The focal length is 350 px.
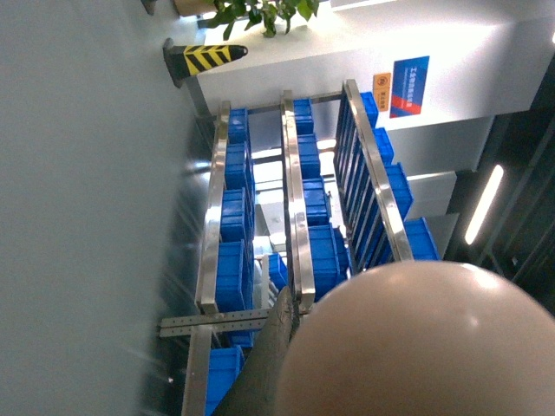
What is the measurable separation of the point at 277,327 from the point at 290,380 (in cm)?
2.6

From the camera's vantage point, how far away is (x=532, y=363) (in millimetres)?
68

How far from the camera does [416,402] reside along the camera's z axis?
67 millimetres

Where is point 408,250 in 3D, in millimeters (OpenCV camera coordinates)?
(647, 179, 1851)

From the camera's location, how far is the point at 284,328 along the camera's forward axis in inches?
4.07

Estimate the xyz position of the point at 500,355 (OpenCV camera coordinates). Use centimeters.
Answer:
(4.2, 2.8, 6.8)

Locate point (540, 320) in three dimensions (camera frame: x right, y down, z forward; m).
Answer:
(0.055, 0.022, 0.075)

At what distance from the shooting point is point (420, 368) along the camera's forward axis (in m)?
0.07

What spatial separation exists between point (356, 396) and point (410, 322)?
0.02 meters

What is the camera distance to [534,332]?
2.83 inches

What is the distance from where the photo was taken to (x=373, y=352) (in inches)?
2.88

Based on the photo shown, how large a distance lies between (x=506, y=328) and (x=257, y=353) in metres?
0.06

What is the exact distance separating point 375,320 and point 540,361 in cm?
3.2

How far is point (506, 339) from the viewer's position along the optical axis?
2.77 inches

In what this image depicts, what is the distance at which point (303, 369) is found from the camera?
0.255 ft

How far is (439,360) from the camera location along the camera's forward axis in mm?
69
